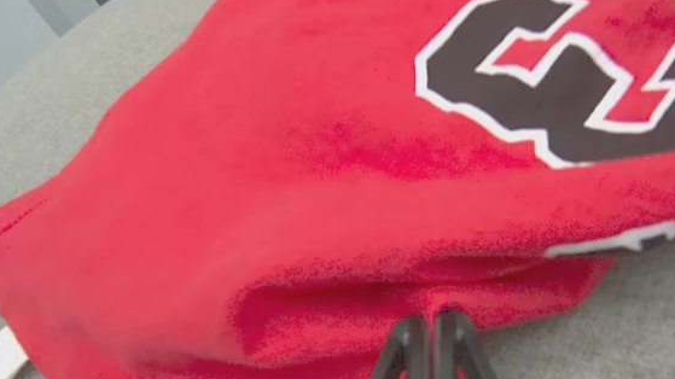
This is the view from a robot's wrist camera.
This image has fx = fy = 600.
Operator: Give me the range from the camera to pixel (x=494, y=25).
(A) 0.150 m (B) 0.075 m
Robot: (A) 0.150 m
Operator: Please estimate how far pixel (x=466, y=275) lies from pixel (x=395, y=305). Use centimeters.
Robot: 1.6 cm
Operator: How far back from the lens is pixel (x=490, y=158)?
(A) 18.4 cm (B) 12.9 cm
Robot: (B) 12.9 cm
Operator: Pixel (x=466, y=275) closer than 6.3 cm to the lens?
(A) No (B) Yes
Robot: (A) No
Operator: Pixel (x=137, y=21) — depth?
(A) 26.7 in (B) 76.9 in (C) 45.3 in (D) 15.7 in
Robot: (D) 15.7 in
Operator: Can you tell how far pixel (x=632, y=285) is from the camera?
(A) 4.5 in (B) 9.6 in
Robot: (A) 4.5 in
